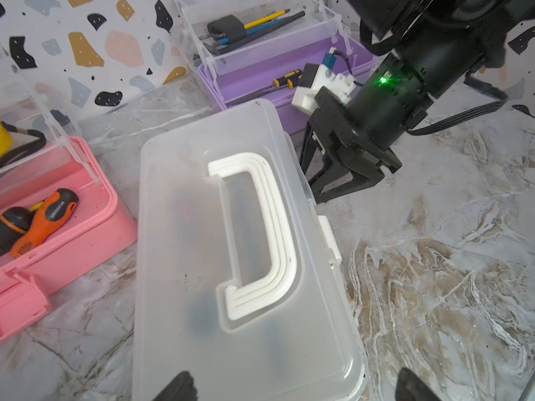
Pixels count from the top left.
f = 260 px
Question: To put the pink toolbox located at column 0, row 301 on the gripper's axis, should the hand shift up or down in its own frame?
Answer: down

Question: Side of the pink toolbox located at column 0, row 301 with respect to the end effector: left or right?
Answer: left

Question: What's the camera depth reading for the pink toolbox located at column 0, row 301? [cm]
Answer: 26.3 centimetres

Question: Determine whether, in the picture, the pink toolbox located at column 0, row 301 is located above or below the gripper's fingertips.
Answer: above

